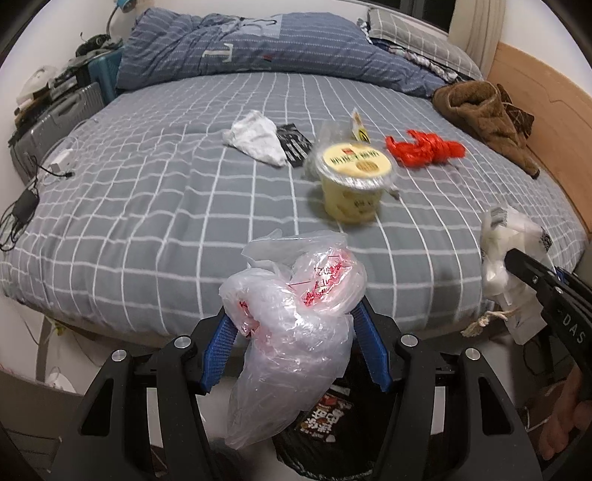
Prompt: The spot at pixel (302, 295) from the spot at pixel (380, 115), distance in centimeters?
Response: It's about 58.3 centimeters.

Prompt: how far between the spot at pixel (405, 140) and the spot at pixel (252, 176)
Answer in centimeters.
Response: Best guess: 33.4 centimeters.

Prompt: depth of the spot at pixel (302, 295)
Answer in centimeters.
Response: The depth is 8.3 centimeters.

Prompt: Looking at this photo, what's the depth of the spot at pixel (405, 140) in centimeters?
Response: Depth: 40.9 centimeters.

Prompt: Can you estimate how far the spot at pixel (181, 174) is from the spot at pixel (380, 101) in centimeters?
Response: About 66.0 centimeters.

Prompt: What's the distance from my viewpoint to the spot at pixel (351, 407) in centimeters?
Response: Somewhere near 45.4 centimeters.

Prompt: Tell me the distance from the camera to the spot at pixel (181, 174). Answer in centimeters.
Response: The camera is 27.4 centimeters from the spot at pixel (181, 174).

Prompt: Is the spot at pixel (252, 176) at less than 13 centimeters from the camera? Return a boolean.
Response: false

